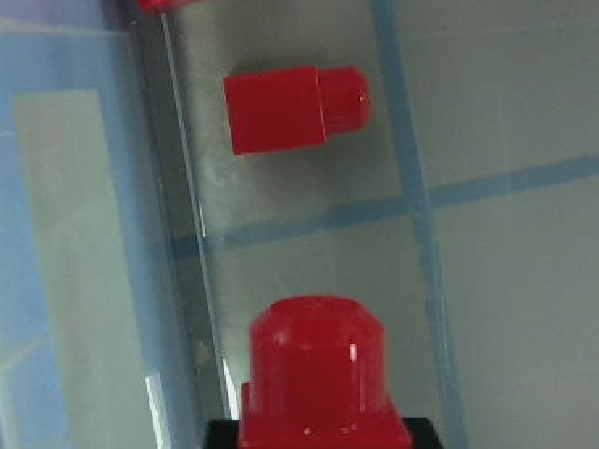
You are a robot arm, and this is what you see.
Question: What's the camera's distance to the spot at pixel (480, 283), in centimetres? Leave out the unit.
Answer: 34.4

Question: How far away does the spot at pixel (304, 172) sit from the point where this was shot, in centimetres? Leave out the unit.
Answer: 32.8

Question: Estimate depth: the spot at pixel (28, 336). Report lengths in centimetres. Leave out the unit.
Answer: 18.1

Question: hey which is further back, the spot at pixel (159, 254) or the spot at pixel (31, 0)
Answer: spot at pixel (159, 254)

